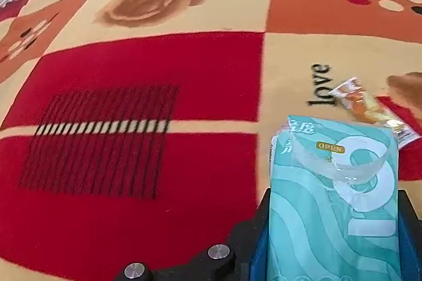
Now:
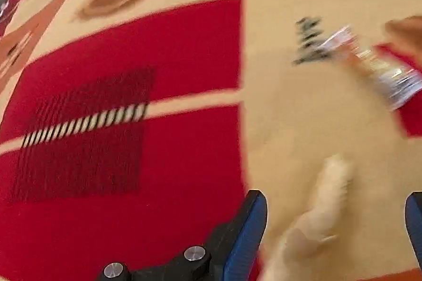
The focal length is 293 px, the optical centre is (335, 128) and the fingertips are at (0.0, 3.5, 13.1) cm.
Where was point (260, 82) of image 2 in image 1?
[275, 117]
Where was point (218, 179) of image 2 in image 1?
[233, 199]
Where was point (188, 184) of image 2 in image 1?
[205, 199]
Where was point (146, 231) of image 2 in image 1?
[162, 236]
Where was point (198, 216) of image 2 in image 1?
[213, 229]
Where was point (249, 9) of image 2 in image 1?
[267, 47]
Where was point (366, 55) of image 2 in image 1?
[369, 105]
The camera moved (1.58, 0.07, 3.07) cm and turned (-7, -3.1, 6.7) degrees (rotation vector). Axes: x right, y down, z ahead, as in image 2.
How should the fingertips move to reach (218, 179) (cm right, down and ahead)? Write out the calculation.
In image 1: (233, 199)
Lens distortion: noticeable, but triangulation still works here
Without the rotation = (233, 199) rotated by (7, 3.1, -6.7) degrees = (259, 171)
Shift in x = 259 - 218 = 41 px
Pixels from centre = 259 - 335 = -76 px
Depth = (focal length * move right - pixels from centre * move ahead) / shift = (293 * 1.58 - (-76) * 3.07) / 41 = (462.94 - (-233.32)) / 41 = 696.26 / 41 = 17.0 cm
Right of the camera ~ -7.3 cm
Down from the camera ~ 3.2 cm
Offset = (right, down, depth) - fingertips = (-7.3, 3.2, 17.0) - (0.0, 3.5, 13.1) = (-7.3, -0.3, 3.9) cm
Between the fingers? no
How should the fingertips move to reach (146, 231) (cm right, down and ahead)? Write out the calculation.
In image 1: (162, 236)
Lens distortion: too large to triangulate
Estimated depth ~ 14.1 cm
Right of the camera ~ -11.4 cm
Down from the camera ~ 6.2 cm
Offset = (right, down, depth) - fingertips = (-11.4, 6.2, 14.1) - (0.0, 3.5, 13.1) = (-11.4, 2.7, 1.0) cm
Between the fingers? no
